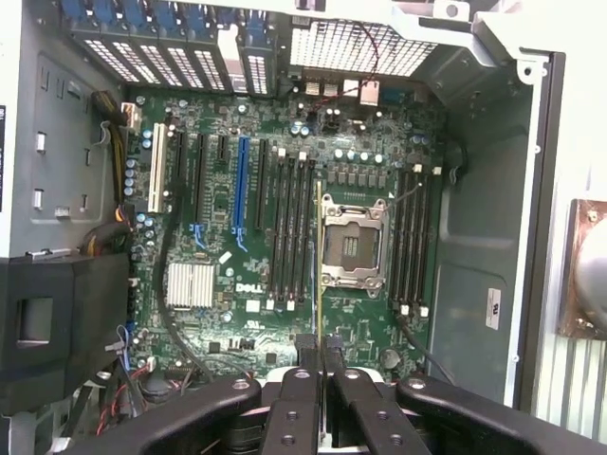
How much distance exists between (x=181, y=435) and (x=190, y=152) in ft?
1.079

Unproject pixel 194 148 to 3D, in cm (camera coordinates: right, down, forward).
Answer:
(-10.8, -8.4, 37.4)

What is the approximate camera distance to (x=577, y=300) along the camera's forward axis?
1.374ft

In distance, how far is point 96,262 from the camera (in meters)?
0.291

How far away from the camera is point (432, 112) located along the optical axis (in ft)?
1.273

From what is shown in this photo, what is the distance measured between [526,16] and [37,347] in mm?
385

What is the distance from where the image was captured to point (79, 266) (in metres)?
0.267

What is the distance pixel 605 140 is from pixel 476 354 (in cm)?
31.3

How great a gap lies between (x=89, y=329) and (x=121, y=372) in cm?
4.1

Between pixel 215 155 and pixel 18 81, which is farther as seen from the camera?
pixel 215 155

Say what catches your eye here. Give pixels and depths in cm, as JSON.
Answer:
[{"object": "empty processor socket", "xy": [352, 247], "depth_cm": 38.4}]

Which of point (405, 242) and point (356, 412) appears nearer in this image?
point (356, 412)

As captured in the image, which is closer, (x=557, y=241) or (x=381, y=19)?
(x=381, y=19)

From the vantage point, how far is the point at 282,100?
1.242 ft

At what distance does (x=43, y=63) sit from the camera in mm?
246

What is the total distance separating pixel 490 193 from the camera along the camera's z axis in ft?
1.000

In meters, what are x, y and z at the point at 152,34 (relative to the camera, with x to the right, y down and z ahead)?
(-0.107, -0.141, 0.263)

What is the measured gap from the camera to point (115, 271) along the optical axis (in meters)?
0.322
